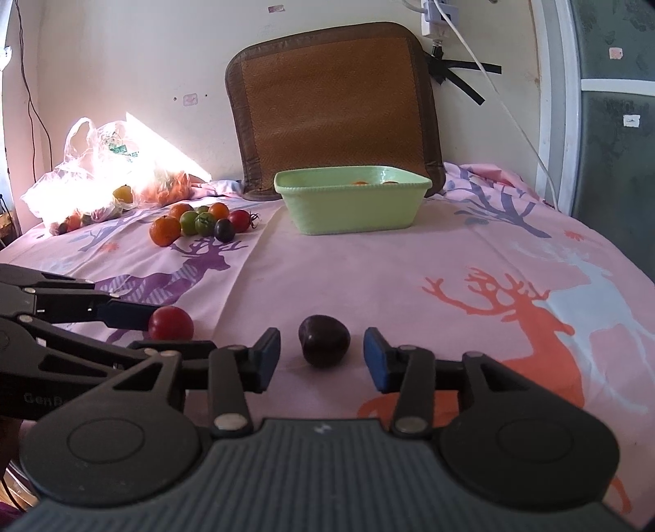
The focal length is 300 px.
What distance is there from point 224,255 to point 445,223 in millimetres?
246

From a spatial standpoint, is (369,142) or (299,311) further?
(369,142)

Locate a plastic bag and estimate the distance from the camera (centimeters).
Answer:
(94, 172), 48.5 centimeters

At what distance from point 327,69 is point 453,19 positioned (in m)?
0.258

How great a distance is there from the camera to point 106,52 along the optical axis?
469mm

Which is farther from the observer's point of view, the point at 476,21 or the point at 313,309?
the point at 476,21

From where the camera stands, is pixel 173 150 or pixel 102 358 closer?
pixel 102 358

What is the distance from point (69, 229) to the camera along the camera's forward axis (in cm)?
44.0

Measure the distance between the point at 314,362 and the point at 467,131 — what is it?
56.4 cm

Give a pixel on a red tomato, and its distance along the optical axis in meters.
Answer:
(171, 323), 0.158 meters

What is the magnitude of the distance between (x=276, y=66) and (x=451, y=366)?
576 mm

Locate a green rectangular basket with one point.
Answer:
[352,205]

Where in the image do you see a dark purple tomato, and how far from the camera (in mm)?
(324, 340), 142 mm

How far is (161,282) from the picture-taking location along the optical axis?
9.32 inches

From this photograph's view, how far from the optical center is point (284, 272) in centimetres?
24.7

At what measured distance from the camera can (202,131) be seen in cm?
56.3

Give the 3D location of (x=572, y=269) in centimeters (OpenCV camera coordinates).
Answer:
(23.9, 0.8, 21.5)

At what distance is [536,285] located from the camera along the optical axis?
0.201 metres

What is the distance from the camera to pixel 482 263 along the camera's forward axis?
24.1 centimetres

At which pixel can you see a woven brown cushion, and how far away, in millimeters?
(336, 107), 507 millimeters

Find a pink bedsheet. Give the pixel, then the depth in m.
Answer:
[369,278], 0.232 m

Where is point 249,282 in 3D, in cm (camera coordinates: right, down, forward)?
(-5.5, 1.7, 23.4)

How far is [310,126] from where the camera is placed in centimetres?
52.7
